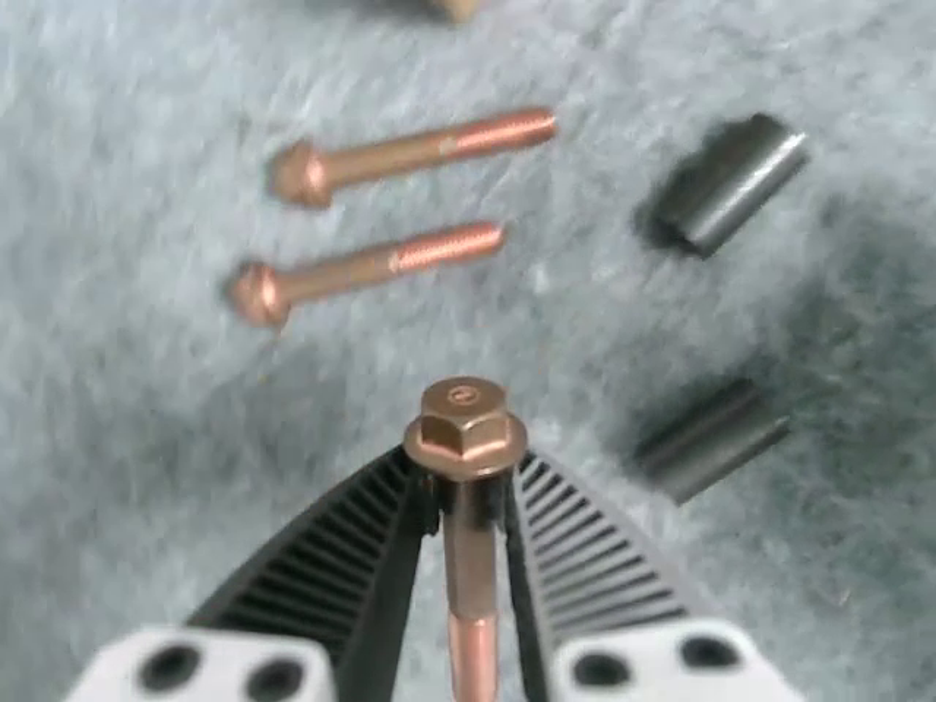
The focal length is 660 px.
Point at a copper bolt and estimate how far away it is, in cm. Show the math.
Position in the image: (307, 174)
Edge pixels: (274, 180), (542, 142)
Apparent size = sqrt((542 - 274)**2 + (180 - 142)**2) = 271 px
Actual size ~ 7.2 cm
Depth = focal length * actual size / apparent size = 660 * 7.2 / 271 = 17.5 cm
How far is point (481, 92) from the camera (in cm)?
18.0
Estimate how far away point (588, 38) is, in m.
0.176
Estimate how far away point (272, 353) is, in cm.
19.2
